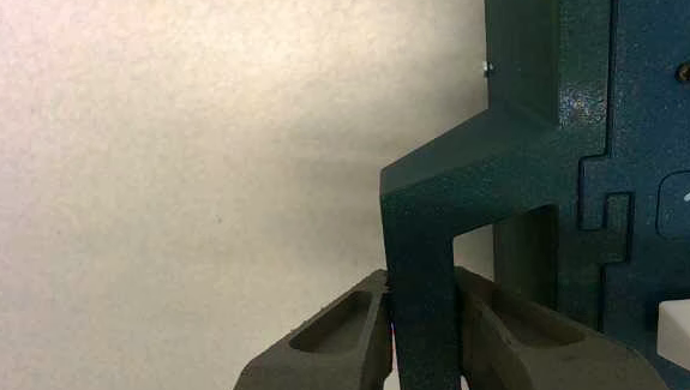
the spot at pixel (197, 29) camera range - 18.1 centimeters.
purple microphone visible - NO.
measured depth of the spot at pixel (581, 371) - 7.6 centimeters.
